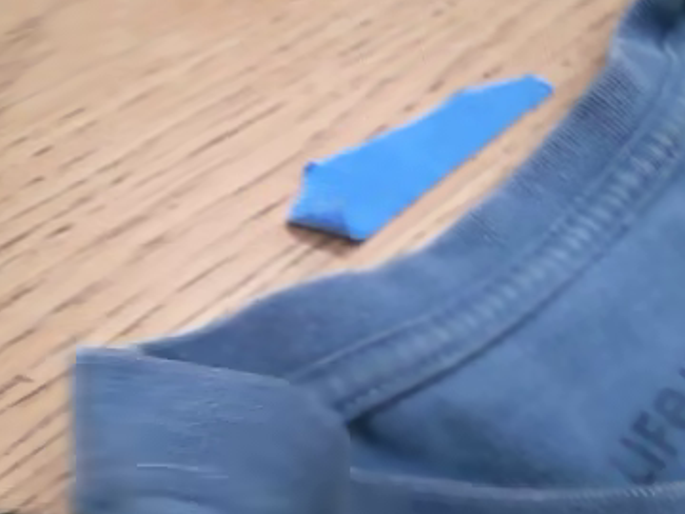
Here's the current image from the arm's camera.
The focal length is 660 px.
| small blue scrap in view | true |
| d(point (497, 374), point (440, 309)) (inches) | 0.6 |
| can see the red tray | false |
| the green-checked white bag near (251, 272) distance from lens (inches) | not in view |
